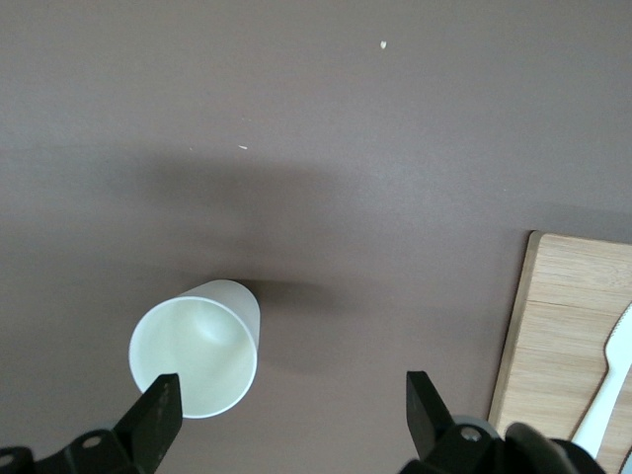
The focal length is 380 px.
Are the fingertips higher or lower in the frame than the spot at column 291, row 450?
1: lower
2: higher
2
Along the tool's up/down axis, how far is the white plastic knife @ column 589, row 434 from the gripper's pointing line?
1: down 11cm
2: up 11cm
1
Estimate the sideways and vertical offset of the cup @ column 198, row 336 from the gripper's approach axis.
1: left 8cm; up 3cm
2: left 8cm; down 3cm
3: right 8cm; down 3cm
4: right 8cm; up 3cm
2
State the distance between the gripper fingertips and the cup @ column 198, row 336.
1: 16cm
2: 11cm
1
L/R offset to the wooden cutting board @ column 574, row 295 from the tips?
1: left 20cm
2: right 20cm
2
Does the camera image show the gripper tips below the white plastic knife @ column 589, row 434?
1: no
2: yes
1
